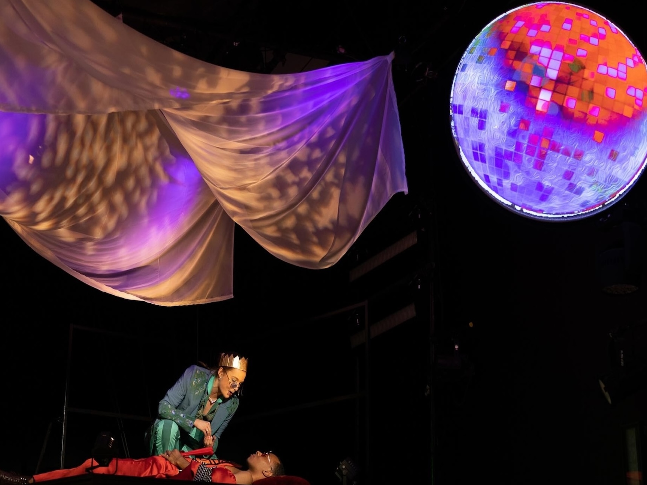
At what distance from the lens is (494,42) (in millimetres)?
2945

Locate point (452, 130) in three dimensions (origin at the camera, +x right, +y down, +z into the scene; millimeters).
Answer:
(479, -418, 3102)

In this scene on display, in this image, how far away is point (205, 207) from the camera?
4384 mm

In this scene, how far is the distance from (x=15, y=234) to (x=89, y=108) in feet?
10.1

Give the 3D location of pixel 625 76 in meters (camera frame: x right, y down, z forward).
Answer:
(1.02, -0.56, 2.81)

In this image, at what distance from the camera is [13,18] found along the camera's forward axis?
9.11 ft

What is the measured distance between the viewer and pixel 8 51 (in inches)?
110

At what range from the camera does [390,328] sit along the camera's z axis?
5184mm

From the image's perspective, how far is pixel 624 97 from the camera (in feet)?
9.10

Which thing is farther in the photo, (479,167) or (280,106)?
(280,106)

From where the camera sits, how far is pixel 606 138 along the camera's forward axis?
8.90 ft

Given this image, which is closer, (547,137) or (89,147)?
(547,137)

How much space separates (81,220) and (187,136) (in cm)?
73

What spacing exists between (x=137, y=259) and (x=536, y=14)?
7.59 feet

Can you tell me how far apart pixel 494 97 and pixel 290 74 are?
1.05 m

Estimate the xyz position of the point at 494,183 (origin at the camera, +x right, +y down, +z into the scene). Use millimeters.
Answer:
(606, -208, 2954)

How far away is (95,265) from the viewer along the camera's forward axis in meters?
4.15

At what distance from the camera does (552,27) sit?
2.86 m

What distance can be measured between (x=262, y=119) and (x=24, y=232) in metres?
1.32

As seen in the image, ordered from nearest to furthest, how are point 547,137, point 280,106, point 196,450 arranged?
point 547,137 → point 280,106 → point 196,450

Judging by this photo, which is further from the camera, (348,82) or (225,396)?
(225,396)

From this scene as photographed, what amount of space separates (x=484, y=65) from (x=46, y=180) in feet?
5.95

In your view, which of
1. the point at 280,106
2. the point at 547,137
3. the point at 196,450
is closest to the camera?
the point at 547,137
